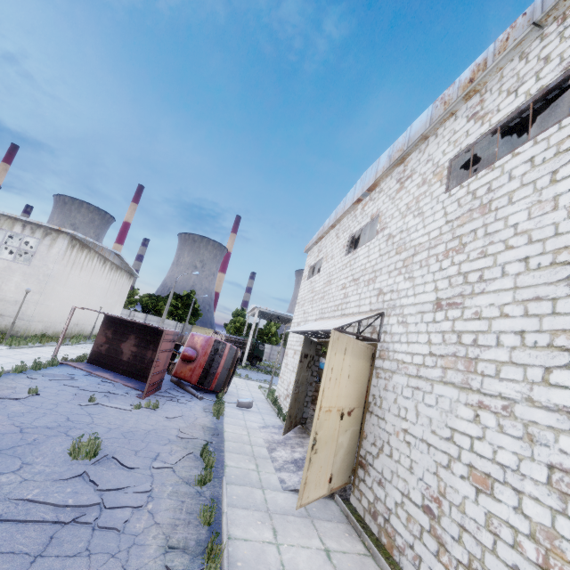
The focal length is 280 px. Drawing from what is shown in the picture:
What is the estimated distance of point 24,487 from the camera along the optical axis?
208 inches

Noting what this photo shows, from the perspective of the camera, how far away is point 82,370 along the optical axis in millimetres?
14844

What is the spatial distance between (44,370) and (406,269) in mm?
16163

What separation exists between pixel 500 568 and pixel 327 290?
11.5m

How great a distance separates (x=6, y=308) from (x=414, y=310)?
25254 mm

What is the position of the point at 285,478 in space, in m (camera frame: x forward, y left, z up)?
(8.16, -0.01, -5.55)

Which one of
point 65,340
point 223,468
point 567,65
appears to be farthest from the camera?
point 65,340

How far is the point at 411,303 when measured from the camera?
7.64m

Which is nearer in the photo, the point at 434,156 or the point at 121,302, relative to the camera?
the point at 434,156

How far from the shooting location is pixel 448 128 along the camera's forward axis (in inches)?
322

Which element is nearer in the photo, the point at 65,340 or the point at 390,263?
the point at 390,263

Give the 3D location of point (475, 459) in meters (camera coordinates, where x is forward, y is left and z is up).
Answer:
(4.77, -3.18, -2.91)

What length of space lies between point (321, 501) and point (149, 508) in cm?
429

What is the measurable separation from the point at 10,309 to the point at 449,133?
26.6 m

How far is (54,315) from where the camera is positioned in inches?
873

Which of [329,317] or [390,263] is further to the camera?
[329,317]

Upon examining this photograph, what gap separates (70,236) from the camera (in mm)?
21375

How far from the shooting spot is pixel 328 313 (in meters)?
13.7

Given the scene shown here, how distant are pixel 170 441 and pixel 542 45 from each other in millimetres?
13468

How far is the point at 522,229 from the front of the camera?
16.7 feet

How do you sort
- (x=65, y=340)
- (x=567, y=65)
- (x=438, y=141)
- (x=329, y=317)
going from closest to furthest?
1. (x=567, y=65)
2. (x=438, y=141)
3. (x=329, y=317)
4. (x=65, y=340)

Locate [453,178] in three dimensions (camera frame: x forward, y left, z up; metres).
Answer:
(7.70, -4.56, 2.88)

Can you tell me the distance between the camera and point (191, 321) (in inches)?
2557
